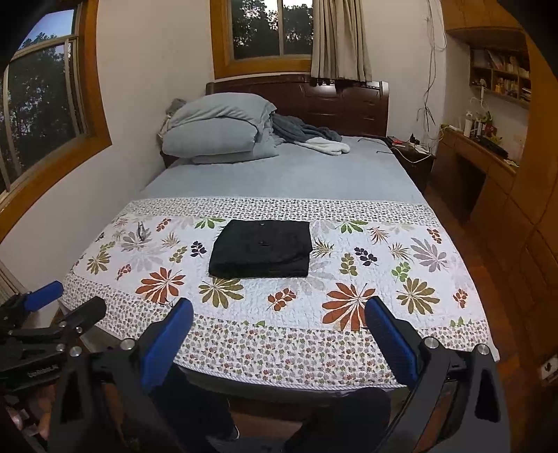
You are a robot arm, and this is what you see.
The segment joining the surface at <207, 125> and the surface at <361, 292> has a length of 132 cm.
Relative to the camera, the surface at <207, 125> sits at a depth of 123 cm.
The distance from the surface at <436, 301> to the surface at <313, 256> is 43 cm.
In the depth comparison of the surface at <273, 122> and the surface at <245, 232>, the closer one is the surface at <245, 232>.
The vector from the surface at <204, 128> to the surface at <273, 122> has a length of 59 cm.
